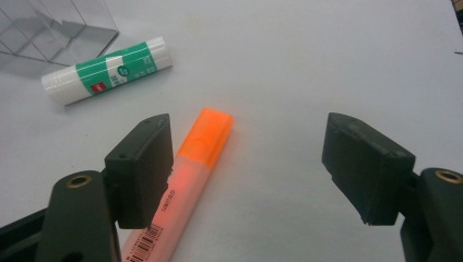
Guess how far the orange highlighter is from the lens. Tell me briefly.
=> It's about 150 mm away.
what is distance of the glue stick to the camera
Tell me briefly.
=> Roughly 183 mm from the viewpoint.
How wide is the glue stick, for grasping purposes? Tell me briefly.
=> Looks like 24 mm.
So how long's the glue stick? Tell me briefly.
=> It measures roughly 95 mm.
